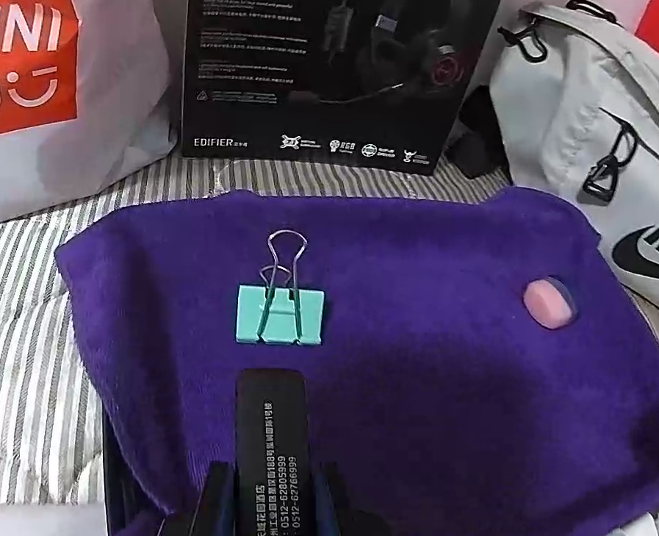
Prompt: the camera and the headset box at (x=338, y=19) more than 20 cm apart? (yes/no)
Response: yes

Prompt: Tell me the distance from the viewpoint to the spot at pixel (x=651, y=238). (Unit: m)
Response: 0.307 m

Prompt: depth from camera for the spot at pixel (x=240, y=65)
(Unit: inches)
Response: 11.2 in

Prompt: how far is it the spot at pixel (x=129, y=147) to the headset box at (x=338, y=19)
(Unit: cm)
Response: 16.4 cm

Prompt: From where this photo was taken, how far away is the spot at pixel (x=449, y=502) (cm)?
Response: 17.8 cm

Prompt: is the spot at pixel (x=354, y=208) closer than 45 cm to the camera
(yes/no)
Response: yes

